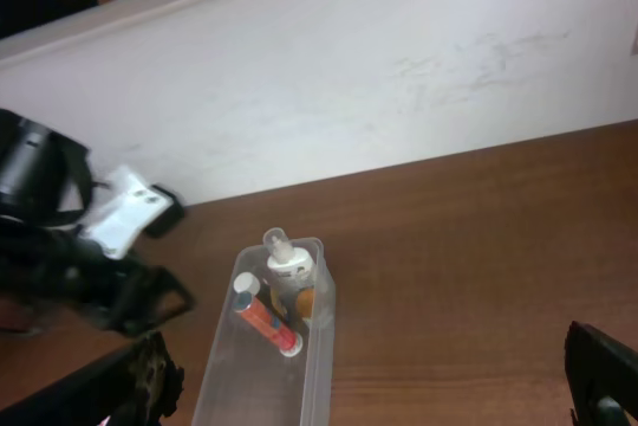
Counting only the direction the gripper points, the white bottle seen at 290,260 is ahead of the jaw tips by 0.379 m.
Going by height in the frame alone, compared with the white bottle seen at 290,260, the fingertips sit lower.
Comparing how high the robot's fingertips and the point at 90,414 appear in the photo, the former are higher.
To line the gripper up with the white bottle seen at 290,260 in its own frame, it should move 0.086 m to the left and 0.208 m down.
